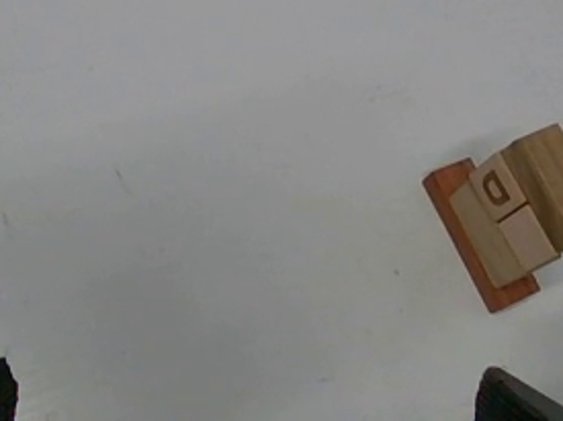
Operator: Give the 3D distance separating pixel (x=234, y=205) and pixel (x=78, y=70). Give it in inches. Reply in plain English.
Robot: Straight line: 4.5 inches.
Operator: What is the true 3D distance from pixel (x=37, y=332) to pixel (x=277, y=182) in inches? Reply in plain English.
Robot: Best guess: 6.1 inches.
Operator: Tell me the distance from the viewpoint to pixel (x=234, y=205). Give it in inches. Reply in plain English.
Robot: Depth: 17.6 inches.
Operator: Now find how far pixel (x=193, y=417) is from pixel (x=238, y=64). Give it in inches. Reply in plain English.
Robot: About 8.2 inches.
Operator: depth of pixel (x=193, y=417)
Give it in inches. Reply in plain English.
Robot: That's 15.6 inches.
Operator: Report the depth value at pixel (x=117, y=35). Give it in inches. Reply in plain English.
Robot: Estimated at 18.4 inches.
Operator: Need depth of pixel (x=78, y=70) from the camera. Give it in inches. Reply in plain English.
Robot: Looks like 17.8 inches.
